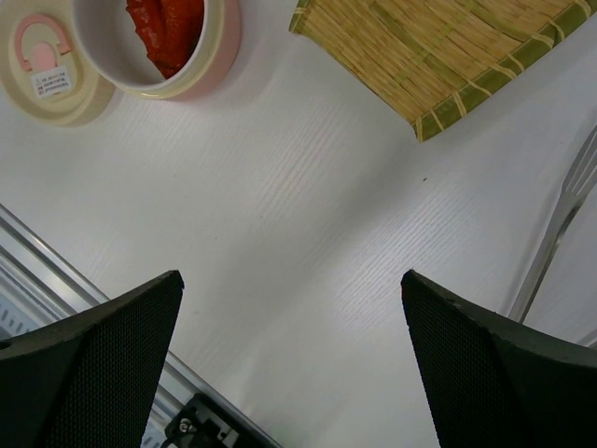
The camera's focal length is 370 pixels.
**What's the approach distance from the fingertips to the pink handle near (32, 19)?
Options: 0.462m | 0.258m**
0.258m

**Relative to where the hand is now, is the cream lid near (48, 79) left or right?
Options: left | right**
left

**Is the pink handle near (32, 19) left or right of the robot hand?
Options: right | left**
left

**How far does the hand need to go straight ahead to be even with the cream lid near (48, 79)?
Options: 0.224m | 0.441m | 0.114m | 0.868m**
0.224m

